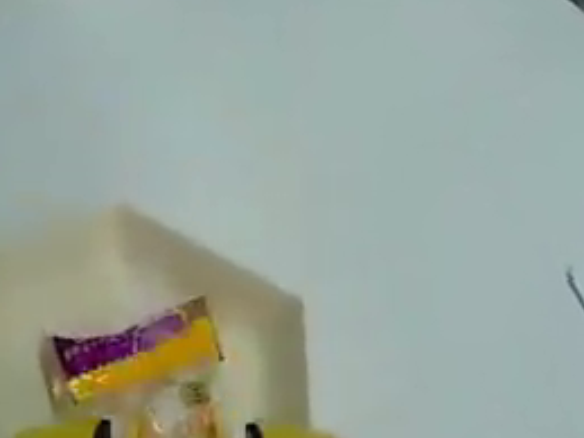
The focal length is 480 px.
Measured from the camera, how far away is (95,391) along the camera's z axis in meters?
0.202

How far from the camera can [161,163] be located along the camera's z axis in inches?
12.35

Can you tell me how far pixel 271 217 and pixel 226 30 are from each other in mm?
223

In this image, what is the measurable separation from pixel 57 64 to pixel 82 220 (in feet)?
0.665

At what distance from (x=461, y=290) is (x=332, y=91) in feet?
0.650

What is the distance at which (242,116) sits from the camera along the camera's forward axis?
0.358 metres

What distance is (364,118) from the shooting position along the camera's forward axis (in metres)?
0.385

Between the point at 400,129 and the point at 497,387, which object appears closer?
the point at 497,387

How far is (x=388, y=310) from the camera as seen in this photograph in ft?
0.927

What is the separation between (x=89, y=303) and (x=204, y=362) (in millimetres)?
73

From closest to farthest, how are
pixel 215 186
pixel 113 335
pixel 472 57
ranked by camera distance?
pixel 113 335, pixel 215 186, pixel 472 57

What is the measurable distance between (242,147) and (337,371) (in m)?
0.170

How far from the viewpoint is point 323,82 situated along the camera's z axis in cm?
40.4

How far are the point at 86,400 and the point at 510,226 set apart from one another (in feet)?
1.039

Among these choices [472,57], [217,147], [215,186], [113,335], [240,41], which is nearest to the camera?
[113,335]

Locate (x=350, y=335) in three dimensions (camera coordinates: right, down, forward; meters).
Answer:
(0.035, 0.066, 0.268)

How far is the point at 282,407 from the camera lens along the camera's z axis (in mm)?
218

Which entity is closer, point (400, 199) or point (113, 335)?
point (113, 335)

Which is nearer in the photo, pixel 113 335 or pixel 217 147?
pixel 113 335

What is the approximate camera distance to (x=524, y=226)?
35.1 centimetres

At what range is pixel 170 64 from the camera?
0.383 metres

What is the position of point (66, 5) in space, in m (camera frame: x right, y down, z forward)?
(-0.226, -0.227, 0.421)

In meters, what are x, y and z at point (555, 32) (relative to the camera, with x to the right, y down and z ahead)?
(0.431, -0.279, 0.626)
